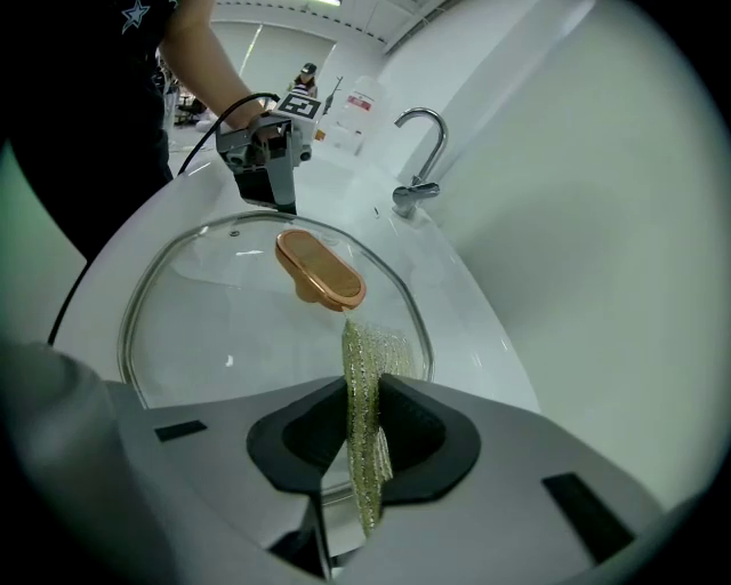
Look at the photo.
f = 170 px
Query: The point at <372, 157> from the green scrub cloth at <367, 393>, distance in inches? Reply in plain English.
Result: ~46.5 inches
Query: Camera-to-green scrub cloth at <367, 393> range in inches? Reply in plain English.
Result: 3.7 inches.
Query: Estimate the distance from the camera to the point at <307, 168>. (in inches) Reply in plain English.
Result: 20.8 inches, roughly.
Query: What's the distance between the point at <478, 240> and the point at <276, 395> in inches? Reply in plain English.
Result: ~22.2 inches
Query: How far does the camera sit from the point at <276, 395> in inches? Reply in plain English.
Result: 2.8 inches or so.
